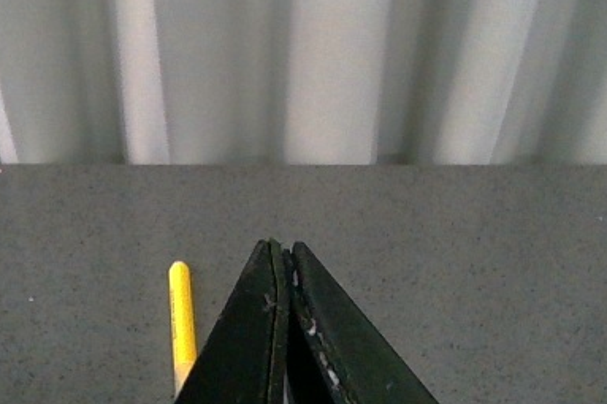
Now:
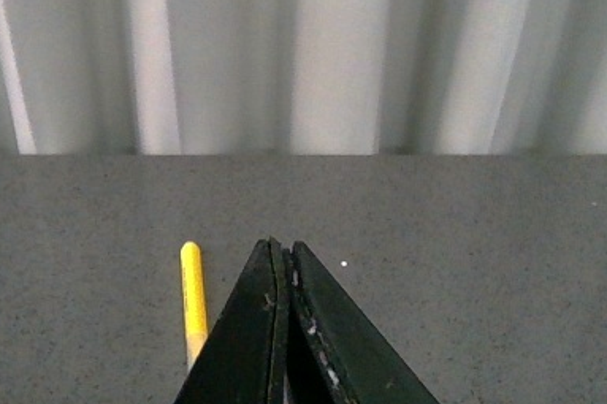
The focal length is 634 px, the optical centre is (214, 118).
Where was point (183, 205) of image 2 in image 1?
[171, 219]
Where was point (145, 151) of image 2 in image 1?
[132, 160]
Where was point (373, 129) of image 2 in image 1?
[371, 137]
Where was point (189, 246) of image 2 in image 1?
[178, 265]
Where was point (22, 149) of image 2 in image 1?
[4, 158]
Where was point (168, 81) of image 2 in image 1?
[157, 89]
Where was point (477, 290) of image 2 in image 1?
[481, 314]
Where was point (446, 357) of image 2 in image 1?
[449, 388]
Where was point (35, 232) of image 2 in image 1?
[15, 249]
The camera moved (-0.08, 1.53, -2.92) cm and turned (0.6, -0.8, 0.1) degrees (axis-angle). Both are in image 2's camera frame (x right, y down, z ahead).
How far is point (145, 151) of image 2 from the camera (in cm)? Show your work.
In image 1: (132, 160)
Lens distortion: small
Without the rotation = (132, 160) rotated by (-0.6, 0.8, -0.1) degrees = (141, 167)
Disparity in y = 167 − 151 = 16 px
Pixels from centre = 167 − 118 = 49 px
Depth = (focal length × move down − pixels from centre × move ahead) ÷ disparity = (634 × 1.53 − 49 × (-2.92)) ÷ 16 = (970.02 − (-143.08)) ÷ 16 = 1113.1 ÷ 16 = 69.6 cm
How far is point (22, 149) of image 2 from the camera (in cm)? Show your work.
In image 1: (4, 158)
Lens distortion: small
Without the rotation = (4, 158) rotated by (-0.6, 0.8, -0.1) degrees = (14, 165)
Disparity in y = 165 − 149 = 16 px
Pixels from centre = 165 − 118 = 47 px
Depth = (focal length × move down − pixels from centre × move ahead) ÷ disparity = (634 × 1.53 − 47 × (-2.92)) ÷ 16 = (970.02 − (-137.24)) ÷ 16 = 1107.26 ÷ 16 = 69.2 cm
